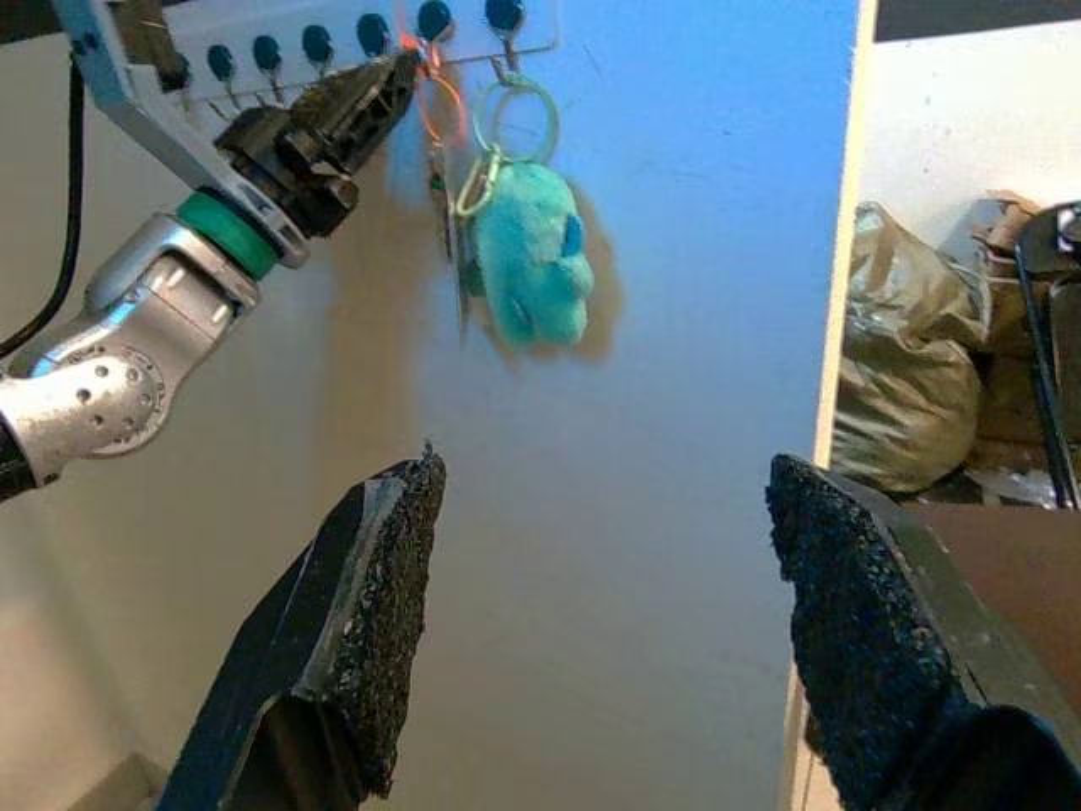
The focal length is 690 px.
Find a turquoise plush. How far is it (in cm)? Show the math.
Pixel: (527, 232)
Endpoints: (515, 163), (549, 342)
Span in pixels = √((549 - 515)² + (342 - 163)²) = 182 px
Real span ≈ 9.4 cm
Depth = focal length · real span / span in pixels = 690 · 9.4 / 182 = 35.6 cm
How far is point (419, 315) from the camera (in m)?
0.417
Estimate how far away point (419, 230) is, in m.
0.395
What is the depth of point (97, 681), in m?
0.865
